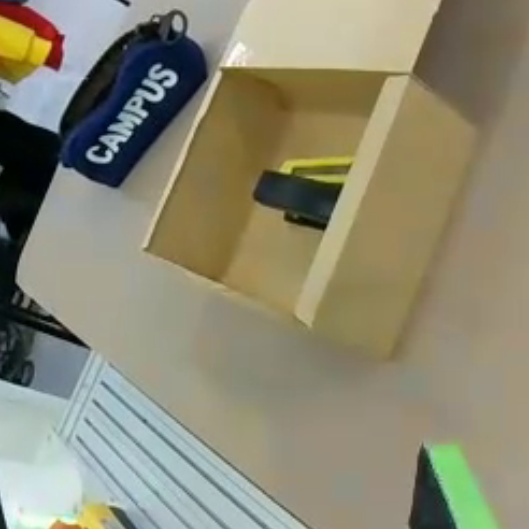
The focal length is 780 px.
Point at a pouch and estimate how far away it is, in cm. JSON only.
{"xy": [134, 99], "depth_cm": 87.5}
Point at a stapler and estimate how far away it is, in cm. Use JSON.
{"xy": [297, 192], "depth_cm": 61.6}
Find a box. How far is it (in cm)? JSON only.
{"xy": [368, 241], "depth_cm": 50.4}
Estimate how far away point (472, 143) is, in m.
0.535
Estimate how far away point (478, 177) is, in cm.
52.6
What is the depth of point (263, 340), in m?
0.654
